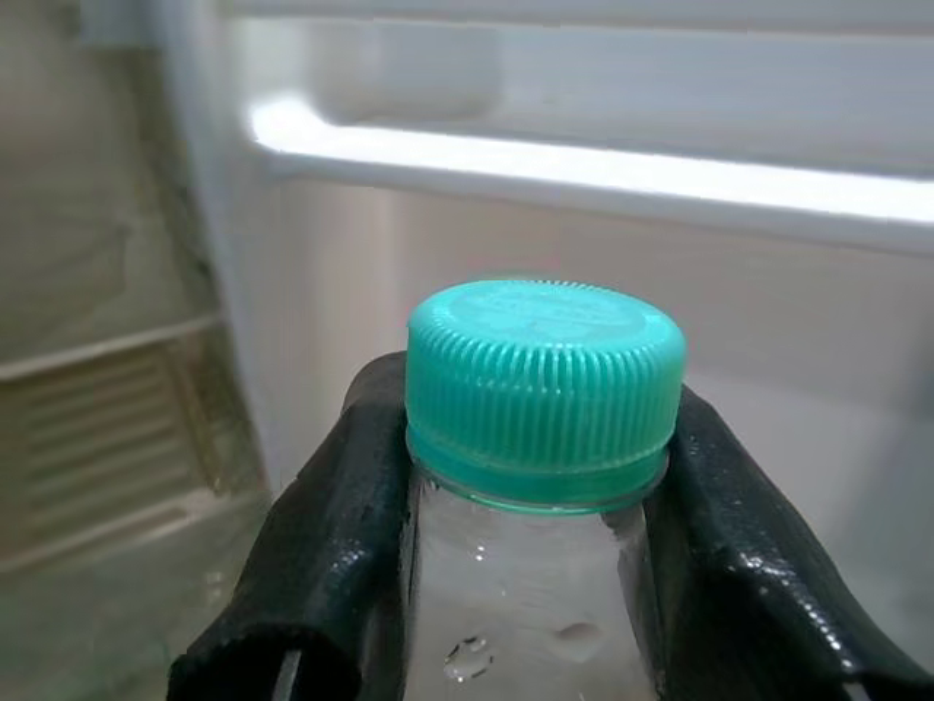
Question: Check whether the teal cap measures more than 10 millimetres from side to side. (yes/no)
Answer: yes

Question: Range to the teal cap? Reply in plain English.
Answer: 57 millimetres or so.

